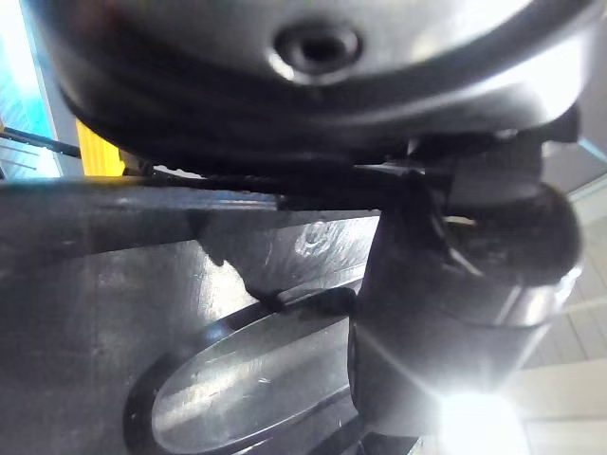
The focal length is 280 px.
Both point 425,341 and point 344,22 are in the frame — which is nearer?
point 344,22

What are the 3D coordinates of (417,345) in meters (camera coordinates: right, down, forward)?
(0.024, 0.024, 0.065)

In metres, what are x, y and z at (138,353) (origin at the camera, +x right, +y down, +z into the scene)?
(-0.040, 0.025, 0.065)

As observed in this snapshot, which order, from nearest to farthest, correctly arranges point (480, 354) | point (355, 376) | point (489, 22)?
point (489, 22) < point (480, 354) < point (355, 376)

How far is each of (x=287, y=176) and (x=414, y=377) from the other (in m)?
0.057

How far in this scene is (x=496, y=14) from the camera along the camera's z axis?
36mm

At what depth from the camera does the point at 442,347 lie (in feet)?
0.205

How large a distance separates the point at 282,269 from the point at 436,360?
4.4 cm

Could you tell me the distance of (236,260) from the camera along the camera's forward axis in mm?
70

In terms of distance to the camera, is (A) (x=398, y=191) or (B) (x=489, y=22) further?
(A) (x=398, y=191)

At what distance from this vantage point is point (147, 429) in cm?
7.3

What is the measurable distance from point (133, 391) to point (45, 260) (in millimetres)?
37

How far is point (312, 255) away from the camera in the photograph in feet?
0.273

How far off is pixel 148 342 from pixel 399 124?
0.070 m

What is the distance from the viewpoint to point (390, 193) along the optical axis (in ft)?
0.221

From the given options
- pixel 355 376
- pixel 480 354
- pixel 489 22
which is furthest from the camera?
pixel 355 376

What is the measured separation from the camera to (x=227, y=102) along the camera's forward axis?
0.155ft

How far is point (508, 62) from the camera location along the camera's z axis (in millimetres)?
39

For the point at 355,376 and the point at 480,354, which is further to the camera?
the point at 355,376

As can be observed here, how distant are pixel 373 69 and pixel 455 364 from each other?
6.2cm

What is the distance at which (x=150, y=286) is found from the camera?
61 mm

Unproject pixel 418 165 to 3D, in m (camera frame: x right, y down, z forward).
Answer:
(0.022, -0.016, 0.060)

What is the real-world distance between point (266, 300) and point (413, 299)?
40 mm
